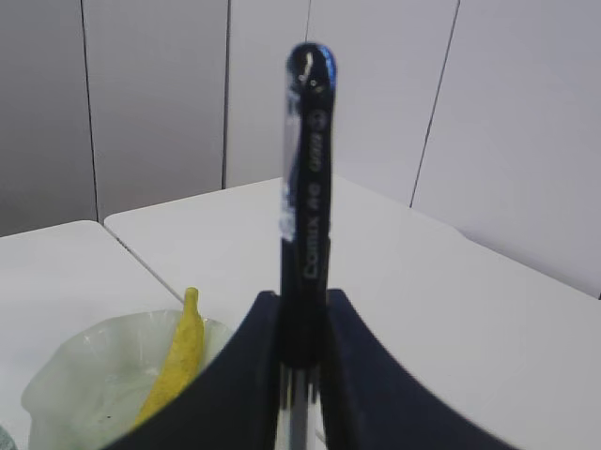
Prompt: What's farther from the viewpoint: the pen at (305, 187) or the point at (481, 19)?
Response: the point at (481, 19)

Prompt: What's farther from the viewpoint: the point at (485, 251) or the point at (245, 170)?
Response: the point at (245, 170)

Prompt: What's farther from the viewpoint: the point at (25, 272) or the point at (392, 137)?
Response: the point at (392, 137)

Prompt: What's farther from the viewpoint: the point at (535, 359) or the point at (568, 196)?
Response: the point at (568, 196)

